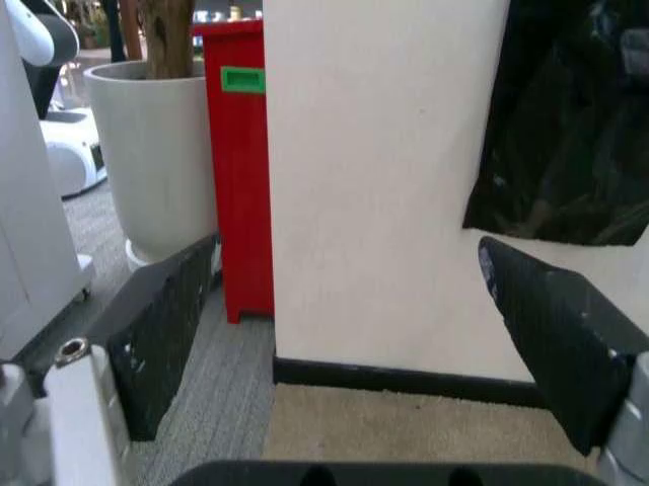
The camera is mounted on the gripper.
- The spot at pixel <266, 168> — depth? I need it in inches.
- 30.2 inches
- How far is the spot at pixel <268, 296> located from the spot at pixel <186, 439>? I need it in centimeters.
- 32.3 centimeters
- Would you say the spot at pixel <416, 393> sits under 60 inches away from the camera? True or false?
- True
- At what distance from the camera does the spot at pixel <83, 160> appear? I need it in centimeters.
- 150.6 centimeters
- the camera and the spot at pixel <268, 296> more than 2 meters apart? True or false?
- False
